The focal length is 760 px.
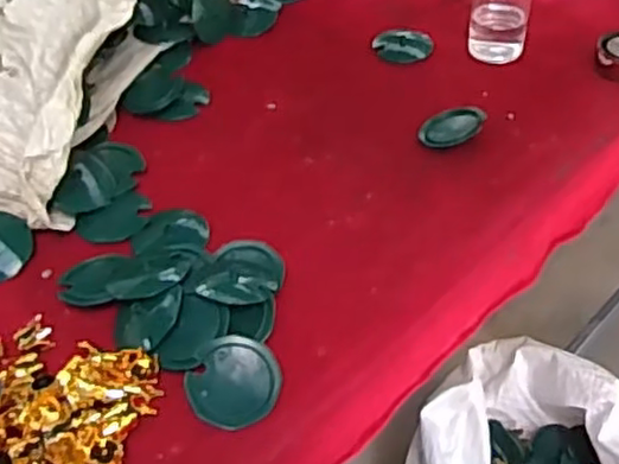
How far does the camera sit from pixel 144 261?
73.1 centimetres

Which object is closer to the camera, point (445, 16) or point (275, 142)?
point (275, 142)

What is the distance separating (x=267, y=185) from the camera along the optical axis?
836mm

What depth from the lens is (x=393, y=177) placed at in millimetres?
815

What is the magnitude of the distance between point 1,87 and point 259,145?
0.28 meters

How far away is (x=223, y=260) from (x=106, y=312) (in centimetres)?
11.8

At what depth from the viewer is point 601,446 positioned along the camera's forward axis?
2.894 feet

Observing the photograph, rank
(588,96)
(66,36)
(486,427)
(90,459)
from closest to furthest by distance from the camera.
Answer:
(90,459) → (66,36) → (588,96) → (486,427)

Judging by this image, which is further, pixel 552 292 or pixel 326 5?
pixel 552 292

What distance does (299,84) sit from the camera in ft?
3.12

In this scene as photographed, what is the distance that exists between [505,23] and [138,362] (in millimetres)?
620

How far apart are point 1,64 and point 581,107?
0.64 m

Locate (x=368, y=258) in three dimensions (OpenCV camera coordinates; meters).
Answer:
(0.057, 0.025, 0.729)

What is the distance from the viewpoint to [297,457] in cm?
62.5

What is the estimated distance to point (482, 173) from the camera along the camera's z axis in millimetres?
804

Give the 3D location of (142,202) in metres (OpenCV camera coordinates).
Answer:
(-0.175, -0.031, 0.807)

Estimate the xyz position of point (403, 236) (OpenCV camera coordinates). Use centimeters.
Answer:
(9.4, 0.5, 74.7)

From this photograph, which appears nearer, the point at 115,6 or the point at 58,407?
the point at 58,407

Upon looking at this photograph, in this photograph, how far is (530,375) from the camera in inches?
39.03

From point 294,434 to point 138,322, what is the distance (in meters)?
0.19

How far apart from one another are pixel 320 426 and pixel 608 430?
44.4 centimetres

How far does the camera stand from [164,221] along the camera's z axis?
77.6cm

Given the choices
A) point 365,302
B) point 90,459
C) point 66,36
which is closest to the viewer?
point 90,459
